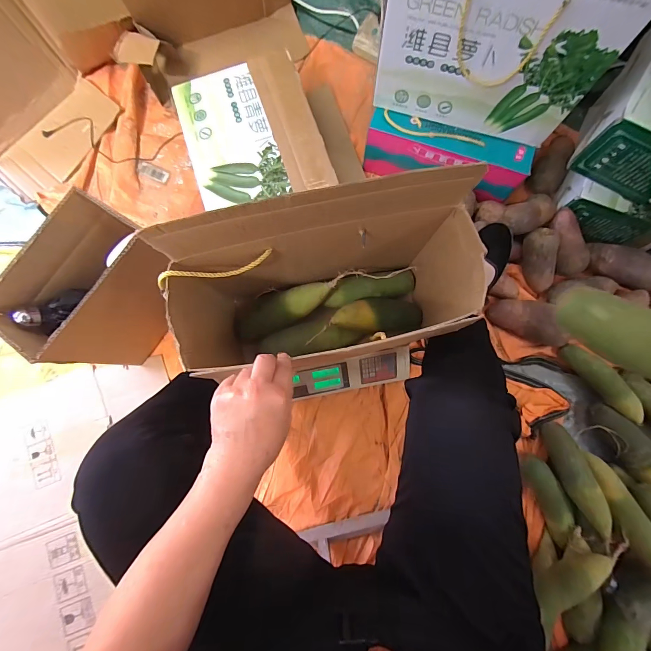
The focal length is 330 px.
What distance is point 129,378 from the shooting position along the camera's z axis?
75.6 centimetres

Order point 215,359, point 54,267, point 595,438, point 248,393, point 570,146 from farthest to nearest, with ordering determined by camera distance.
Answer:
1. point 570,146
2. point 595,438
3. point 54,267
4. point 215,359
5. point 248,393

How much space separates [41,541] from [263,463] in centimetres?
75.4

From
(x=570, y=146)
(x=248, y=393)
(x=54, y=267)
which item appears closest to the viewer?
(x=248, y=393)

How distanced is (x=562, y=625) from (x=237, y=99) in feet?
4.143

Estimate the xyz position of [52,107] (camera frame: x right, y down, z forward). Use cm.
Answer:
(-71.2, -56.6, 86.1)

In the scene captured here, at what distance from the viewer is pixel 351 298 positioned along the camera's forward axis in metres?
0.612

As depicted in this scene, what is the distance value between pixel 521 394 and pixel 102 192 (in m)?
1.101

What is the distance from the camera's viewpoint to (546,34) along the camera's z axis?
1.598ft

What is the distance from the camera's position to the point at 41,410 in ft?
2.430

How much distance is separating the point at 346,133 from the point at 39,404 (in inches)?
37.66

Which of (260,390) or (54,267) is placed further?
(54,267)

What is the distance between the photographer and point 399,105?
2.198 feet

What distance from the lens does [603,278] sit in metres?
0.742

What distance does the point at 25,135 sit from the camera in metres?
0.851

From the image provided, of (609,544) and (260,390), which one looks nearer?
(260,390)

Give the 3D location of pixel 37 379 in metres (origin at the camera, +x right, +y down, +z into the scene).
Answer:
(-0.669, 0.126, 0.761)

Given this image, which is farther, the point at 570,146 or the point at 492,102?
the point at 570,146

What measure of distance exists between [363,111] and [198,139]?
1.370ft

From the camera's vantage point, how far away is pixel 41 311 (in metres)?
0.558

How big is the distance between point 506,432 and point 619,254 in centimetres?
62.4

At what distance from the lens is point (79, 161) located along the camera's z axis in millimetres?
824

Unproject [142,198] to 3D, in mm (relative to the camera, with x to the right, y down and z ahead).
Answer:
(-462, -318, 831)
